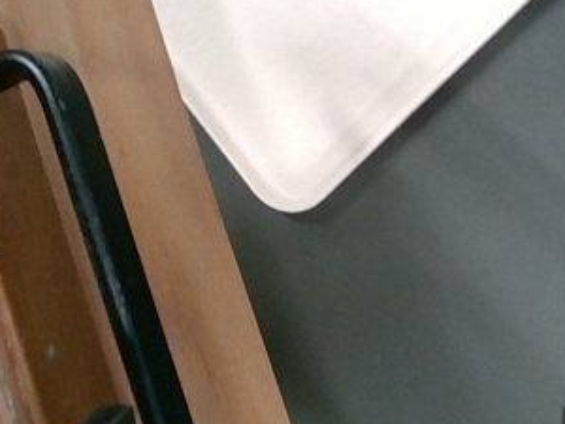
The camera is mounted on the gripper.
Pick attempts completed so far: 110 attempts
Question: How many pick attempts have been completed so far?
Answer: 110 attempts

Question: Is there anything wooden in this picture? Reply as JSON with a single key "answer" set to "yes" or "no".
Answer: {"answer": "yes"}

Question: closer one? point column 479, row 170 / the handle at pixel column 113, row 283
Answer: the handle at pixel column 113, row 283

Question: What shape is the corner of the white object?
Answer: The corner is rounded.

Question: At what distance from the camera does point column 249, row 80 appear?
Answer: 480 mm

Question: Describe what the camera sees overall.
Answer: A pale, flat item with a rounded corner lies over a plain dark grey surface. To the left is a strip of wood running at a slant, with a black bar that looks like a handle beside it. The view is close up and slightly blurry.

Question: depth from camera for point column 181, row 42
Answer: 501 mm

